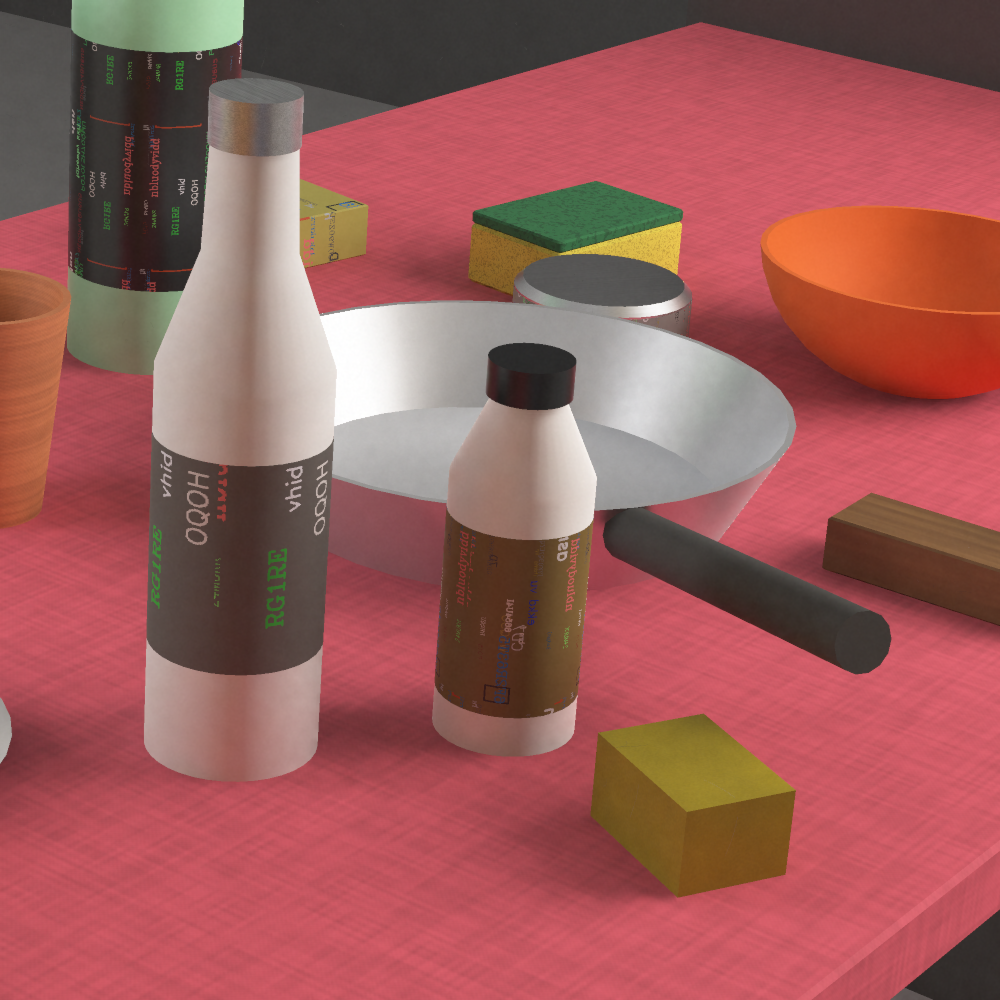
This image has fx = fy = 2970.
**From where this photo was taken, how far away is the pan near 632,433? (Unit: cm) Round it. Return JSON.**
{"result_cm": 131}

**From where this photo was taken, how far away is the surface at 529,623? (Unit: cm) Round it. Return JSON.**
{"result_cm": 101}

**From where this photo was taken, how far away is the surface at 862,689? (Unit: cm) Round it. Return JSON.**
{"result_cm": 110}

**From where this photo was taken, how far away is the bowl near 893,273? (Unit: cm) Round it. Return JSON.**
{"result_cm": 147}

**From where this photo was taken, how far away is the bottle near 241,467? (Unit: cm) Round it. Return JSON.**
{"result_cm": 96}

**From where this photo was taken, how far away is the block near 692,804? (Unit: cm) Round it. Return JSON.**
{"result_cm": 94}

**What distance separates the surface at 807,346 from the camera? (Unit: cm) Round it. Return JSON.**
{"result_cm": 139}

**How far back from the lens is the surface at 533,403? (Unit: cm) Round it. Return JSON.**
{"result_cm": 99}

